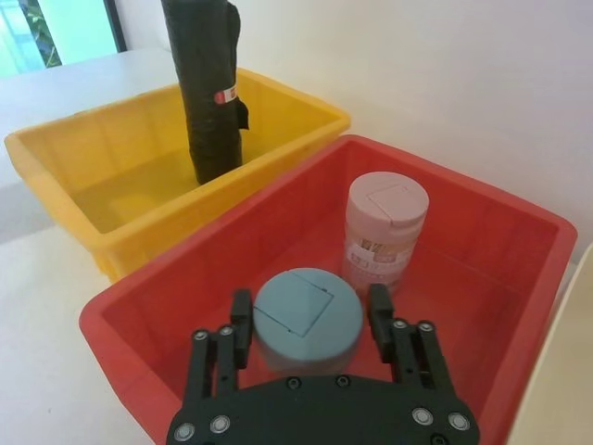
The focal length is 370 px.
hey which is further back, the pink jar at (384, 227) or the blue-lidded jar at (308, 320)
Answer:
pink jar
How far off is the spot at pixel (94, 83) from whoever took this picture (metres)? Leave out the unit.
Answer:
0.573
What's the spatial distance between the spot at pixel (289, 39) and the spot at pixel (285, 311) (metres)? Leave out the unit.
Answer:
0.383
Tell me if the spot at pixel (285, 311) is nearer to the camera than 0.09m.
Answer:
no
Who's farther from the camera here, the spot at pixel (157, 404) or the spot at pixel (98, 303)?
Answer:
spot at pixel (98, 303)
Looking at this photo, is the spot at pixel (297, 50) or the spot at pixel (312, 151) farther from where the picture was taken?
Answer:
spot at pixel (297, 50)
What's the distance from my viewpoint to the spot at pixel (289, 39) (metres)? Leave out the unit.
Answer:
0.441
